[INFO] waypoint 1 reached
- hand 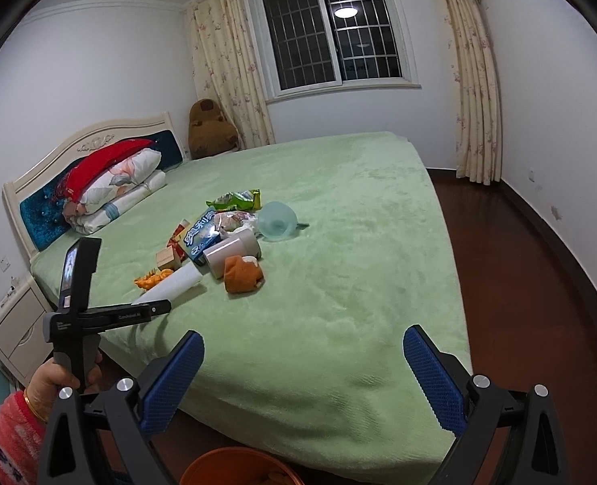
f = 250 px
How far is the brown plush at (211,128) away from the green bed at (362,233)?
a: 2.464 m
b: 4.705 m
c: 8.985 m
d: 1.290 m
a: 2.464 m
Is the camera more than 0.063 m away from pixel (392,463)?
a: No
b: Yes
b: Yes
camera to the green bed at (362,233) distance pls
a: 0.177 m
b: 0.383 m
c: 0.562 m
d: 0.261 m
b: 0.383 m
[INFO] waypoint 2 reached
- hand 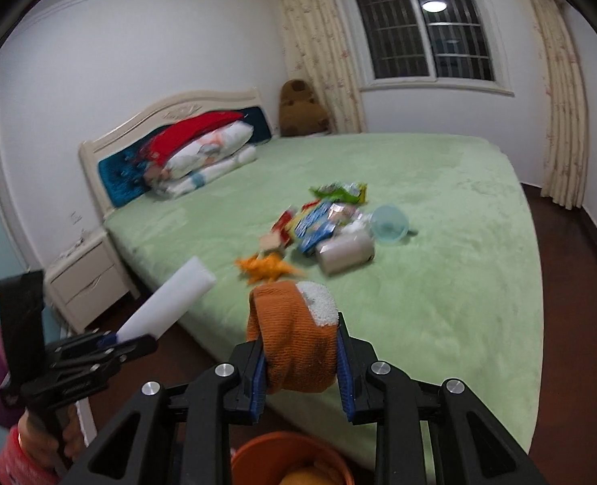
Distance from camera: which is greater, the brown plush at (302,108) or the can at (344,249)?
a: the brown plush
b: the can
a: the brown plush
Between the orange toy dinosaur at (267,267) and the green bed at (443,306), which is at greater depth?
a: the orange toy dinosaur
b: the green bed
a: the orange toy dinosaur
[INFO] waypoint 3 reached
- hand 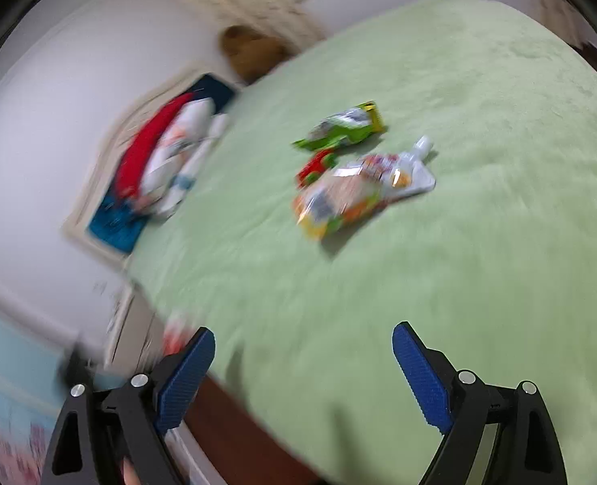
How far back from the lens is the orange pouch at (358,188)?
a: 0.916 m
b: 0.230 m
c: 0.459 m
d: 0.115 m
b: 0.230 m
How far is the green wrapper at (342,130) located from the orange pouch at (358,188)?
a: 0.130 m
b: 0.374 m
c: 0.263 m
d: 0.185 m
a: 0.130 m
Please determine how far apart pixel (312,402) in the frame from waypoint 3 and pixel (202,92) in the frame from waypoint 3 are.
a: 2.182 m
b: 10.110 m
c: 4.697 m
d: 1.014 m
a: 2.182 m
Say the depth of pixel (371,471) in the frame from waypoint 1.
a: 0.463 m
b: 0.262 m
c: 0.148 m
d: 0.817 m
c: 0.148 m
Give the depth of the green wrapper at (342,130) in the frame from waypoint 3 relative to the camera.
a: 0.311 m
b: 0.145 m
a: 0.311 m
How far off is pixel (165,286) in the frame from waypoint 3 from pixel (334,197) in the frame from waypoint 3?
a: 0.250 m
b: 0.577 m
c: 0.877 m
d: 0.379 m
b: 0.577 m
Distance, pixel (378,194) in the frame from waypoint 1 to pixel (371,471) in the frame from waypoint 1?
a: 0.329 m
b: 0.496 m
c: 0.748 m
b: 0.496 m
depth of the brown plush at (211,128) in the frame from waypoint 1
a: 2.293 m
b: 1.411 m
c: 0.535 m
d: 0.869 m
a: 2.293 m
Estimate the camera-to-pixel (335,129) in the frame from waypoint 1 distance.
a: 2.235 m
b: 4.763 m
a: 2.235 m
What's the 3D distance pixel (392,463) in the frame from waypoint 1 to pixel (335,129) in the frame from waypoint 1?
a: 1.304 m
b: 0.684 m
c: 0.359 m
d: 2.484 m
d: 2.484 m
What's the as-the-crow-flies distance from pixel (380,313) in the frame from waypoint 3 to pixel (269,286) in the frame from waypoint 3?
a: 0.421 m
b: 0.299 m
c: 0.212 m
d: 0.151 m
d: 0.151 m
